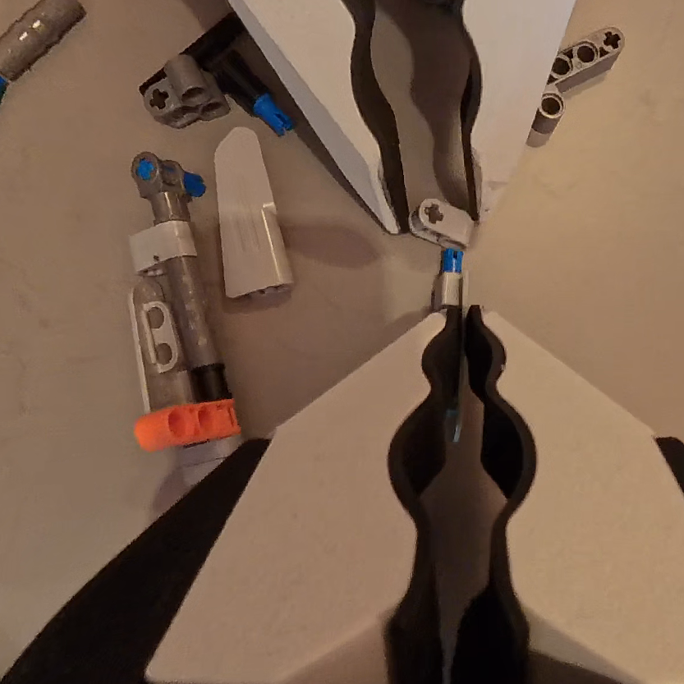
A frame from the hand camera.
Relative to the camera, the spot at pixel column 45, row 20 sits at a depth of 0.170 m.
The distance from the camera to the spot at pixel column 413, row 168 is 0.168 m.
The spot at pixel column 413, row 168 and the spot at pixel column 45, row 20 are 0.089 m apart.
The distance between the lens and the spot at pixel column 468, row 473 is 0.153 m.
The spot at pixel column 653, row 88 has a depth from the camera of 0.170 m.
The real-world distance between the spot at pixel column 653, row 88 and the spot at pixel column 568, row 417 is approximately 0.122 m.
